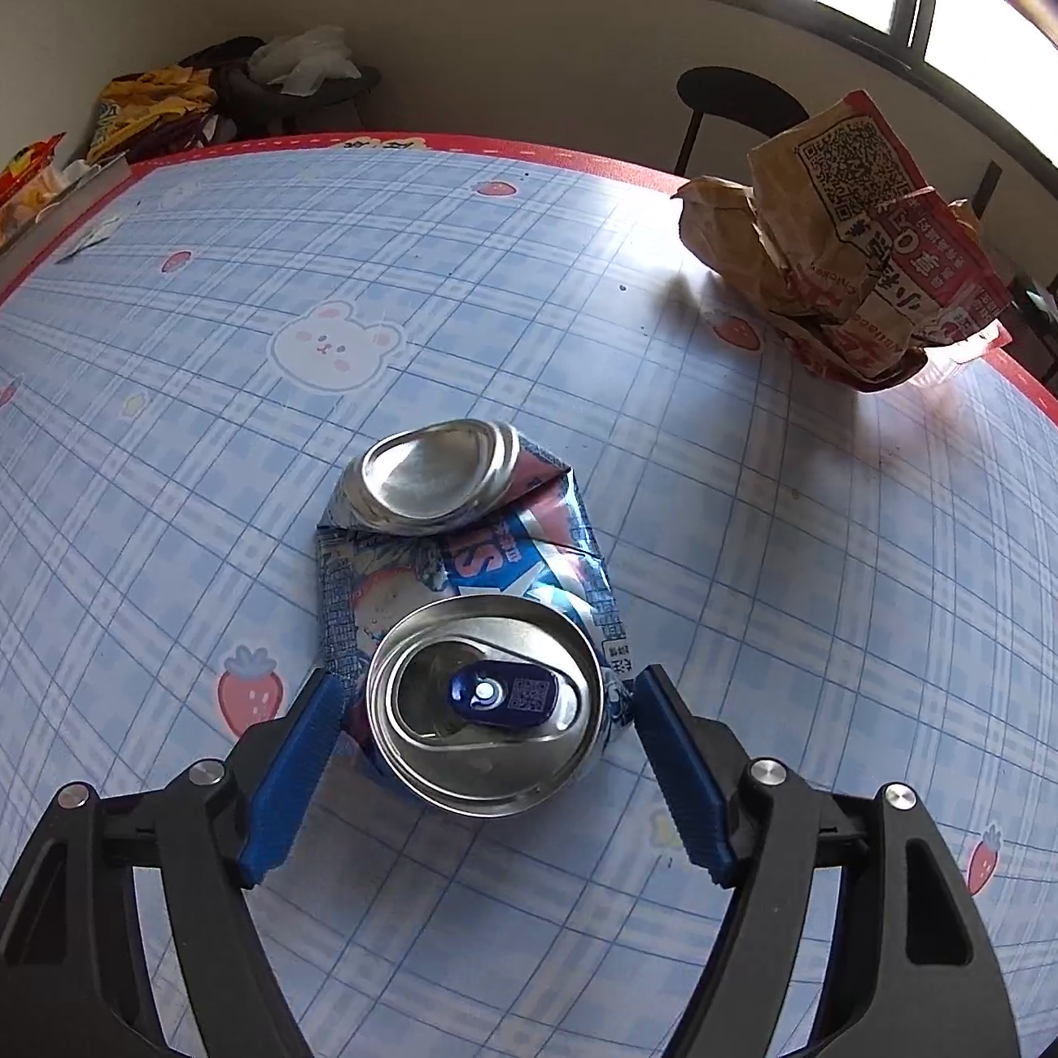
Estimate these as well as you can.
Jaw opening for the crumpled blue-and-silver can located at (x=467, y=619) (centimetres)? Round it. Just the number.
9
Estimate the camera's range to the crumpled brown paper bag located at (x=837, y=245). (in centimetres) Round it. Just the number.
12
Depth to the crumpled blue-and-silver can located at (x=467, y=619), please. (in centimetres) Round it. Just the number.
12
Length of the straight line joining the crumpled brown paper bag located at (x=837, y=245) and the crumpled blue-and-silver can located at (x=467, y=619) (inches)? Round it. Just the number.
7
